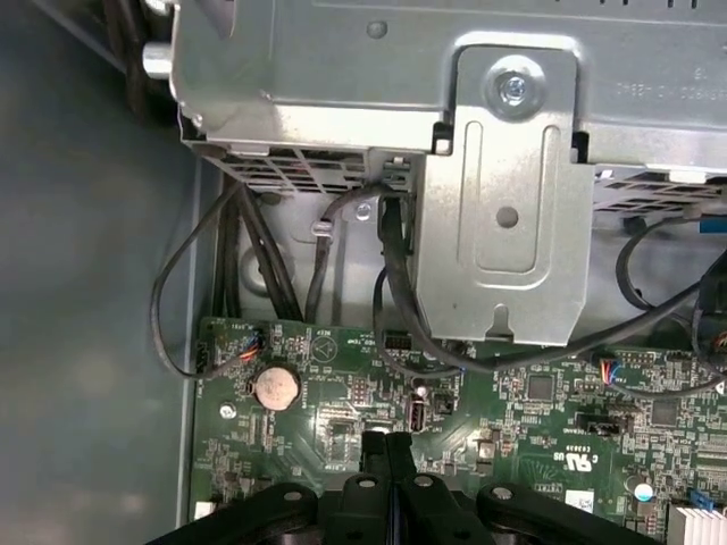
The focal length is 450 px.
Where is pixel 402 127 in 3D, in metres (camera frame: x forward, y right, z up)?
(0.130, 0.012, 0.043)

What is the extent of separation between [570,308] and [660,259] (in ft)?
0.426

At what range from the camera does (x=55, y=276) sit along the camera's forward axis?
0.376 ft

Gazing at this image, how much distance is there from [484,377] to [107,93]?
0.606 feet

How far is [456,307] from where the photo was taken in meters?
0.129

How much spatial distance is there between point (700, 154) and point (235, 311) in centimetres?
19.4

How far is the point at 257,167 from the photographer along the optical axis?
169mm

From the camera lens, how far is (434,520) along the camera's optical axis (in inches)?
3.54

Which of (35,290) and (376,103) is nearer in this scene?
(35,290)

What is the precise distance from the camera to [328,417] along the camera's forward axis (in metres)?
0.213

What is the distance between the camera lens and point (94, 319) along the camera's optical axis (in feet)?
0.443

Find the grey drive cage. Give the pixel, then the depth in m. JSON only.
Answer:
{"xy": [506, 204], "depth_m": 0.128}

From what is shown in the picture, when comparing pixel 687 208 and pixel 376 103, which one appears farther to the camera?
pixel 687 208

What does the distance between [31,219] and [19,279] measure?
0.014 metres

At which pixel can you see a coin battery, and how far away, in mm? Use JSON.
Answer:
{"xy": [275, 386], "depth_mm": 207}

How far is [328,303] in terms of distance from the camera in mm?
227

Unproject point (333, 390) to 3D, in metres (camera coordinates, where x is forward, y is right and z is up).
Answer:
(0.213, -0.013, -0.053)

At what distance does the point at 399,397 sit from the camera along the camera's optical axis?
0.211 meters

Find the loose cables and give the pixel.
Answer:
[398, 285]
